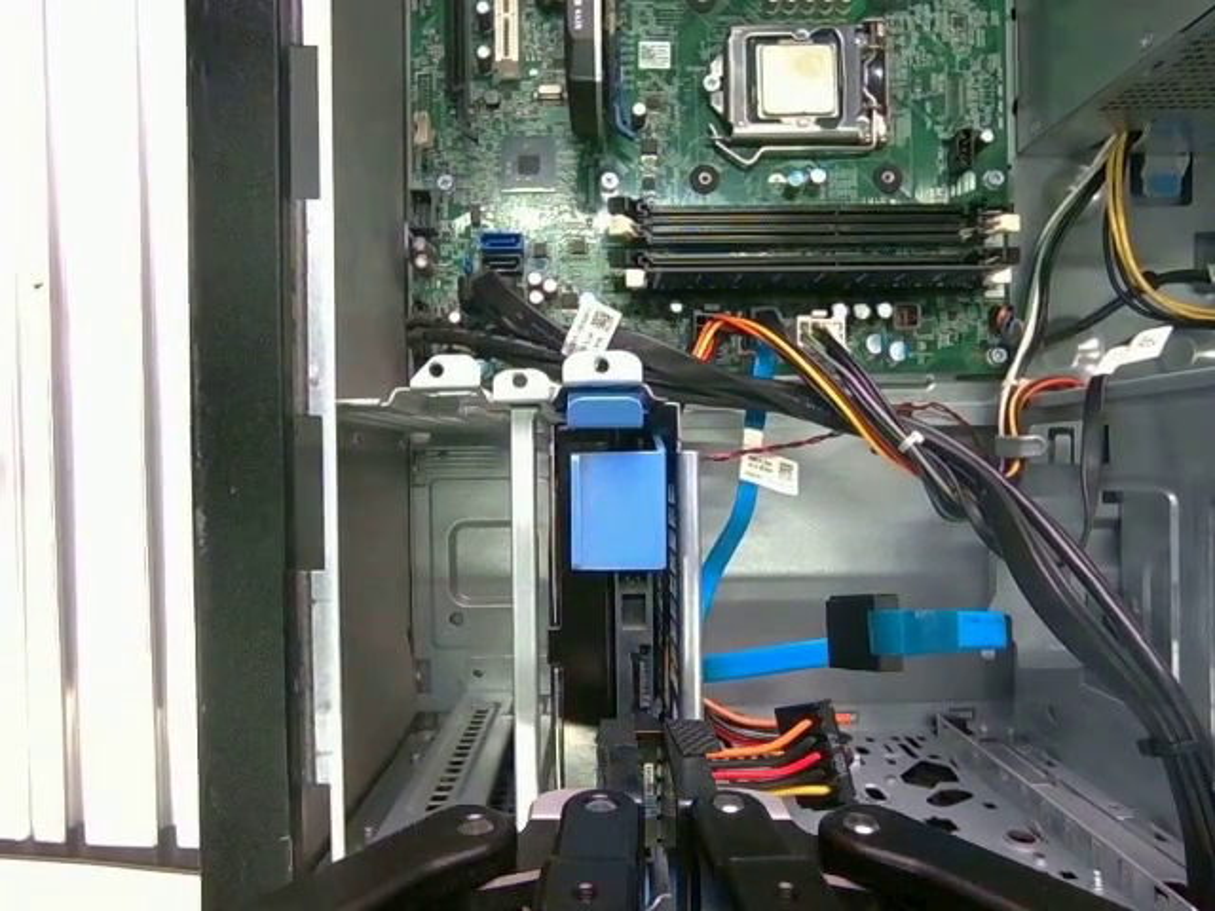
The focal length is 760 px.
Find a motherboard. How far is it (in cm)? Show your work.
Location: (676, 160)
Opposite edges: (411, 187), (1009, 187)
Size in pixels = 1009 − 411 = 598 px
Real size ≈ 24.4 cm
Depth = focal length × real size ÷ size in pixels = 760 × 24.4 ÷ 598 = 31.0 cm
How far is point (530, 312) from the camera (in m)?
0.246
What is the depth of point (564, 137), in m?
0.306
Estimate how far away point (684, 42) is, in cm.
30.7
